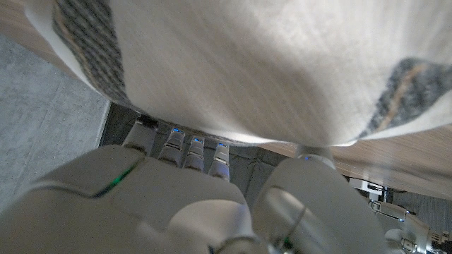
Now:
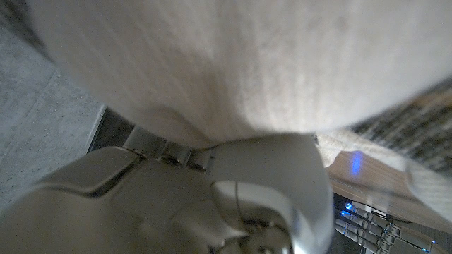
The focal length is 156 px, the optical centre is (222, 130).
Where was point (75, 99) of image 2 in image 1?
[80, 107]
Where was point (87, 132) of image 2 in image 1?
[95, 136]
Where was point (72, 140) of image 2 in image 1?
[82, 146]
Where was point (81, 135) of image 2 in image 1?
[89, 140]
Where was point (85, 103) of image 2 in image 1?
[90, 109]
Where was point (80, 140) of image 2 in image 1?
[89, 144]
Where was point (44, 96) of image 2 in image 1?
[52, 107]
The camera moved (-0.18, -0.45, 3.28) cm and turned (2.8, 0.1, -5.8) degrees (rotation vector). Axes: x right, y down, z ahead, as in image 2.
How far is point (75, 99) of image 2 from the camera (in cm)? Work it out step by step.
In image 1: (80, 107)
Lens distortion: small
Corrected for the turn = (80, 107) rotated by (-2.8, -0.1, 5.8) degrees = (83, 101)
Disparity in x = 83 - 75 = 8 px, too small to triangulate
Estimated depth ≈ 53.8 cm
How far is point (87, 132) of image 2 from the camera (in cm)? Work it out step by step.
In image 1: (95, 136)
Lens distortion: small
Corrected for the turn = (95, 136) rotated by (-2.8, -0.1, 5.8) degrees = (94, 131)
Disparity in x = 94 - 87 = 7 px, too small to triangulate
Estimated depth ≈ 65.8 cm
